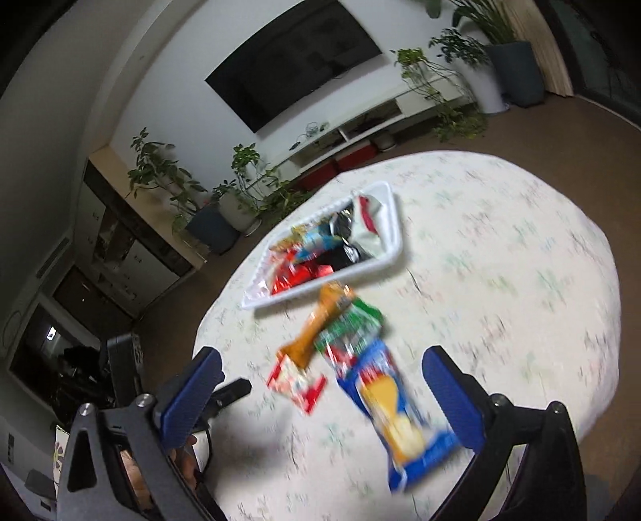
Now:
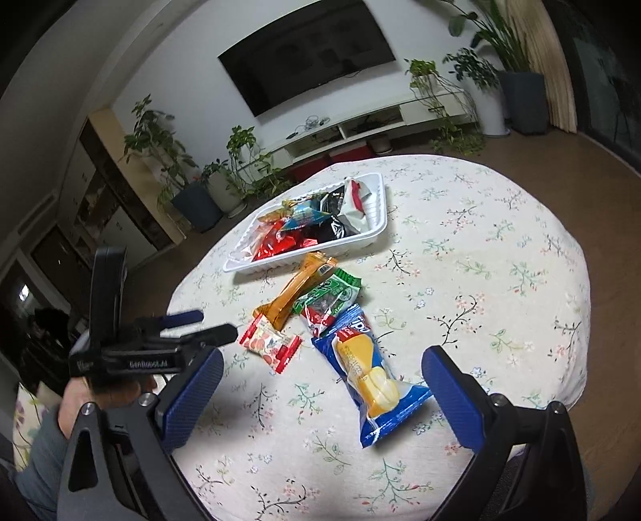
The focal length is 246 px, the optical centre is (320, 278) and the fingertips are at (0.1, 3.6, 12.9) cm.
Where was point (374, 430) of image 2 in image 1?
[402, 478]
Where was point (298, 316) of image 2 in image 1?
[321, 354]
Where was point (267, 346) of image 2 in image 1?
[294, 388]
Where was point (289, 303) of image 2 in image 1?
[310, 341]
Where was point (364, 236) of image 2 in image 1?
[379, 260]
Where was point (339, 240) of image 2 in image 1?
[354, 266]
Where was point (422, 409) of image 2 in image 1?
[450, 456]
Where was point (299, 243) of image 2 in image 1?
[314, 272]
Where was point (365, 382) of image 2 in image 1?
[391, 432]
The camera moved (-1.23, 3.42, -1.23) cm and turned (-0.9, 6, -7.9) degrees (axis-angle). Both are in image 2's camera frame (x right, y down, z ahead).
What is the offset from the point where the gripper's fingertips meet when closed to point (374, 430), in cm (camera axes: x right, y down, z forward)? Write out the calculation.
Match in image 1: (402, 478)
Lens distortion: too large to triangulate
Depth by eye ≈ 12.9 cm
Right of the camera ≈ 3.3 cm
Down from the camera ≈ 9.4 cm
Offset = (right, down, depth) − fingertips = (3.3, 9.4, 12.9) − (0.1, 3.6, 12.9) = (3.2, 5.8, 0.0) cm
Would the fingertips close on that exact spot? no
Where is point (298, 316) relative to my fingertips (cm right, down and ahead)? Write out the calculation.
Match in image 1: (321, 354)
Lens distortion: small
With the camera's turn undone = (321, 354) rotated by (0.9, -6, 7.9) degrees = (285, 348)
Parallax in y = 348 − 316 = 32 px
Pixels from centre = 348 − 278 = 70 px
Depth = (focal length × move down − pixels from centre × move ahead) / parallax = (246 × 3.42 − 70 × (-1.23)) / 32 = (841.32 − (-86.1)) / 32 = 927.42 / 32 = 29.0 cm
Right of the camera = (x − centre x) × depth / focal length = (298 − 320) × 29.0 / 246 = -2.6 cm
Down from the camera = (y − centre y) × depth / focal length = (316 − 278) × 29.0 / 246 = 4.5 cm
Offset = (right, down, depth) − fingertips = (-2.6, 4.5, 29.0) − (0.1, 3.6, 12.9) = (-2.7, 0.9, 16.1) cm
Would the fingertips close on that exact spot? no
